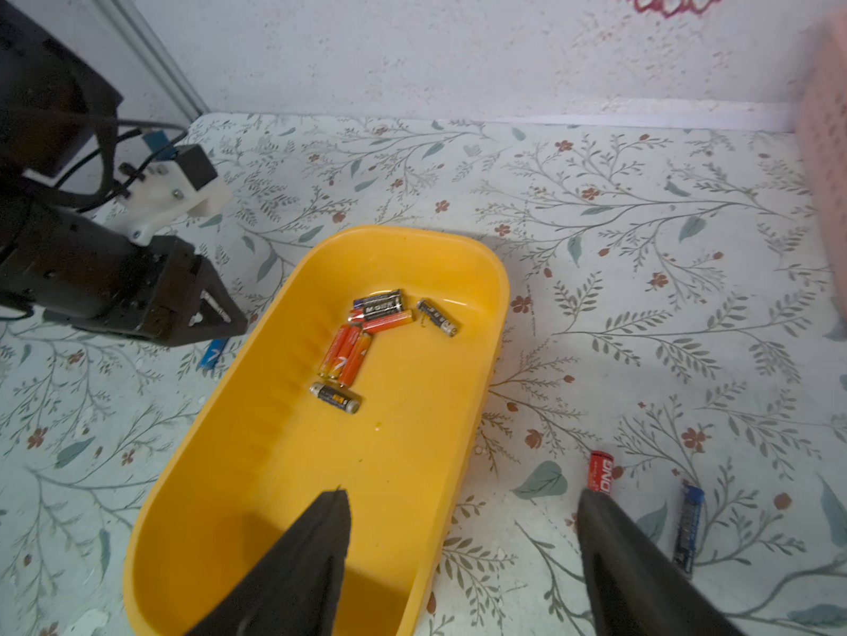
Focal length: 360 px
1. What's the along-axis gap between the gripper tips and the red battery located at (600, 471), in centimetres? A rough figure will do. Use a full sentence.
The forward distance from the fingertips along the gripper's axis to the red battery located at (600, 471) is 9 cm.
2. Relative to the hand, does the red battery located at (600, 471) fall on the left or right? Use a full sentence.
To grasp the red battery located at (600, 471), the jaws have to slide right.
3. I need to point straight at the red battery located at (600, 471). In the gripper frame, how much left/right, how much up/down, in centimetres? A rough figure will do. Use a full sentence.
Aligning the claw with the red battery located at (600, 471) in the gripper's own frame takes 8 cm right and 8 cm down.
